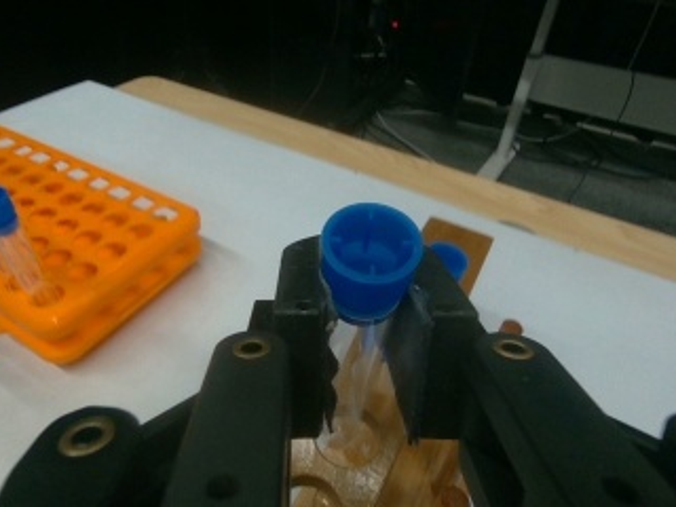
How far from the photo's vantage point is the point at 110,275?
0.255 metres

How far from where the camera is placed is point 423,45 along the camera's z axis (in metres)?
1.860

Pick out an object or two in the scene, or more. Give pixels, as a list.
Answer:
- tube (370, 263)

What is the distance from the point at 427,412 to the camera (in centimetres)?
8.0

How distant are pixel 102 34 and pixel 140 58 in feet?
0.569

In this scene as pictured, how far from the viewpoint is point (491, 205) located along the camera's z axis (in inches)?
17.85

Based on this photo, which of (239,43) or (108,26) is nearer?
(108,26)

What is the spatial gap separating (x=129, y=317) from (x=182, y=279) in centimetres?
4.5

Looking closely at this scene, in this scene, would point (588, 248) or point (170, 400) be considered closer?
point (170, 400)

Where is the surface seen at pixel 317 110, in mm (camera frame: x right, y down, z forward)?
(-73, -506, 1628)

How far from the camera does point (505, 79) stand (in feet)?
6.607

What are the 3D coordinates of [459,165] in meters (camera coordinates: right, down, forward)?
(0.442, -0.321, 1.710)

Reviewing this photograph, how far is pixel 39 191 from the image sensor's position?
1.016ft

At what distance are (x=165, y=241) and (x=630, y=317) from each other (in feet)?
1.038

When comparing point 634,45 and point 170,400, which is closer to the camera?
point 170,400

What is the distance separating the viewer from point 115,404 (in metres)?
0.247

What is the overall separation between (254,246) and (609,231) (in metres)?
0.323

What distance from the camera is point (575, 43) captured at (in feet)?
5.490
